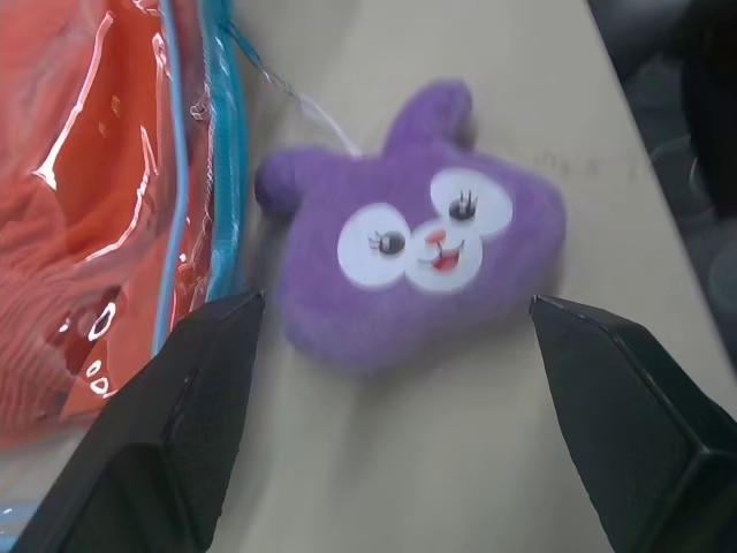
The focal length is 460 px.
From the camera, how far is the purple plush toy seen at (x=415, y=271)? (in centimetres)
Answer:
Around 13.9 centimetres
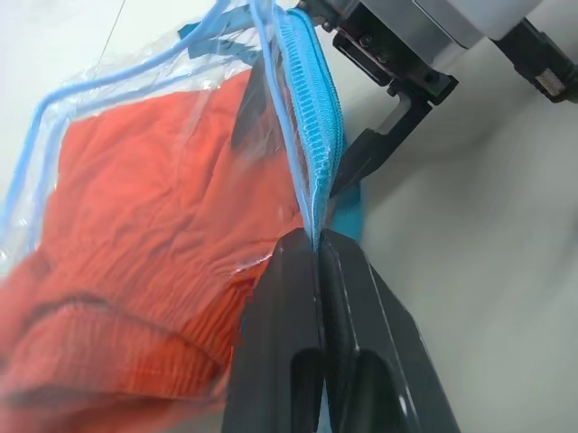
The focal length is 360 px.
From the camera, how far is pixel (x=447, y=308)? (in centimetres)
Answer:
Around 16.8 centimetres
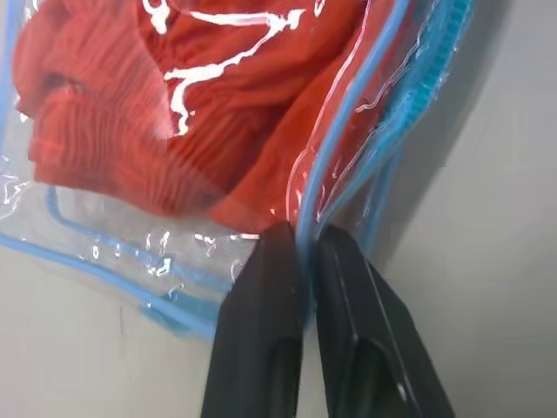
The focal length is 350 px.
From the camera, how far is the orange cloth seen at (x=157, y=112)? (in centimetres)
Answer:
Around 11.7 centimetres
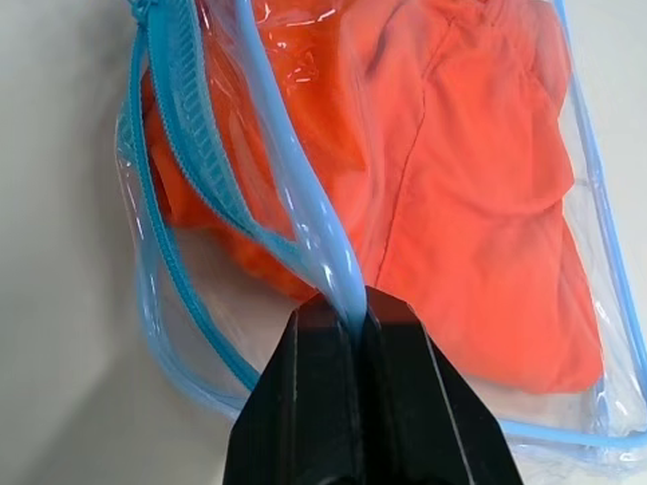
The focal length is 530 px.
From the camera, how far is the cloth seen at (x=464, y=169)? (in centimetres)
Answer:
Around 17.9 centimetres
